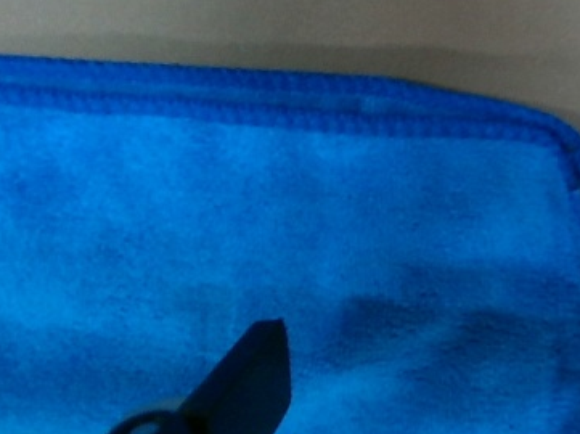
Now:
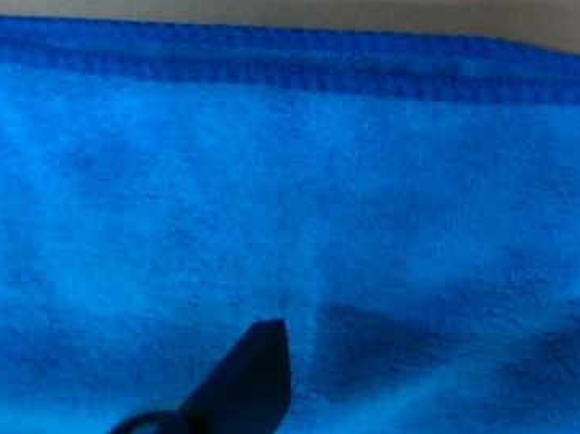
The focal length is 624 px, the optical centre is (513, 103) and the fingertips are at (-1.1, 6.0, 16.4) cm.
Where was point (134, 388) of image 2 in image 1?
[61, 396]
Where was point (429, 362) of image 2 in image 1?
[334, 369]
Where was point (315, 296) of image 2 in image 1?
[234, 309]
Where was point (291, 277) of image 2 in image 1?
[212, 292]
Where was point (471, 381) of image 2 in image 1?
[374, 386]
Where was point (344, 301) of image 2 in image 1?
[260, 313]
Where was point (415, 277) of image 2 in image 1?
[323, 291]
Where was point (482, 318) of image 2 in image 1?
[382, 328]
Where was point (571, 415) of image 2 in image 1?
[463, 417]
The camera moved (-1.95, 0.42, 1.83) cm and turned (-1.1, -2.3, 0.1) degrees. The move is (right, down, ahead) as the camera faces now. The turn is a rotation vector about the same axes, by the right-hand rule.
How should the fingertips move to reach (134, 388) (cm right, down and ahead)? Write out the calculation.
Match in image 1: (61, 396)
Lens distortion: small
Without the rotation = (61, 396) rotated by (1.1, 2.3, -0.1) degrees = (102, 374)
Shift in x = 102 - 134 = -32 px
Pixels from centre = 102 - 513 = -411 px
Depth = (focal length * move right - pixels from centre * move ahead) / shift = (624 * (-1.95) - (-411) * 1.83) / (-32) = (-1216.8 - (-752.13)) / (-32) = -464.67 / (-32) = 14.5 cm
Right of the camera = (x - centre x) * depth / focal length = (134 - 513) * 14.5 / 624 = -8.8 cm
Down from the camera = (y - centre y) * depth / focal length = (388 - 103) * 14.5 / 624 = 6.6 cm
From the fingertips = (right, down, depth) - fingertips = (-8.8, 6.6, 14.5) - (-1.1, 6.0, 16.4) = (-7.7, 0.6, -1.9) cm
Between the fingers? no
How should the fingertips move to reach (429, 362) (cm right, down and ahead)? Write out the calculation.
Match in image 1: (334, 369)
Lens distortion: small
Without the rotation = (334, 369) rotated by (1.1, 2.3, -0.1) degrees = (363, 353)
Shift in x = 363 - 429 = -66 px
Pixels from centre = 363 - 513 = -150 px
Depth = (focal length * move right - pixels from centre * move ahead) / shift = (624 * (-1.95) - (-150) * 1.83) / (-66) = (-1216.8 - (-274.5)) / (-66) = -942.3 / (-66) = 14.3 cm
Right of the camera = (x - centre x) * depth / focal length = (429 - 513) * 14.3 / 624 = -1.9 cm
Down from the camera = (y - centre y) * depth / focal length = (362 - 103) * 14.3 / 624 = 5.9 cm
From the fingertips = (right, down, depth) - fingertips = (-1.9, 5.9, 14.3) - (-1.1, 6.0, 16.4) = (-0.8, -0.1, -2.1) cm
Between the fingers? yes
